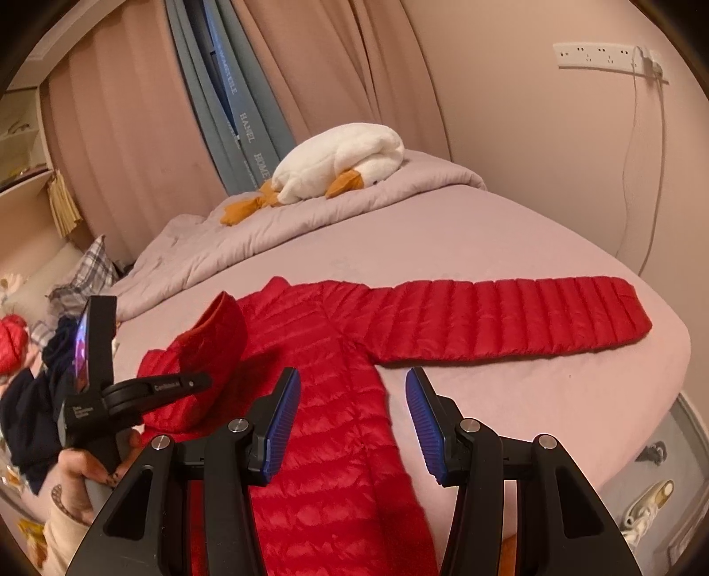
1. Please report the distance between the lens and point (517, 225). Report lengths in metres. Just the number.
0.494
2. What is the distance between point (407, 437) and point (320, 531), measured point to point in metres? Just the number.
0.131
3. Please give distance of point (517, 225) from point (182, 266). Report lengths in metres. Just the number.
0.988
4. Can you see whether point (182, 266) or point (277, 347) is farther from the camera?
point (182, 266)
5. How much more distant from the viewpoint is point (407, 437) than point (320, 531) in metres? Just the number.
0.077
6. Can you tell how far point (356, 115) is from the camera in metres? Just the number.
1.215
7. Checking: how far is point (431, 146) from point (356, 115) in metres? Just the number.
0.466
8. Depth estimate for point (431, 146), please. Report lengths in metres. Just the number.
1.358
